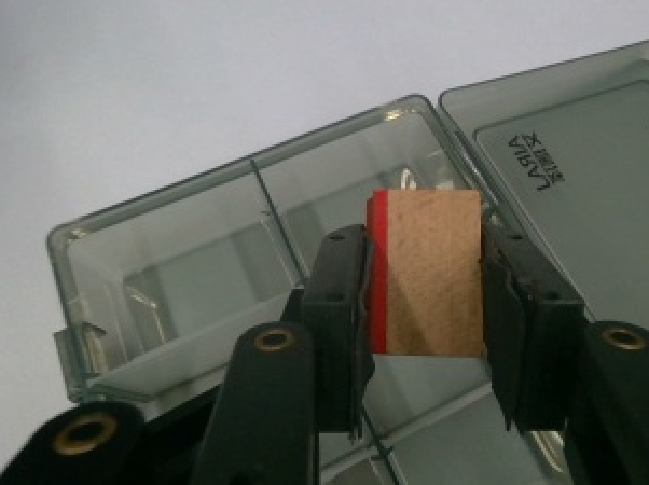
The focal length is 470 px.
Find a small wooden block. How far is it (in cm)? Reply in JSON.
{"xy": [434, 268], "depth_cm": 8.4}
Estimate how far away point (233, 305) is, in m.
0.17
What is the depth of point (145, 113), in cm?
20.7
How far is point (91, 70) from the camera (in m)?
0.21
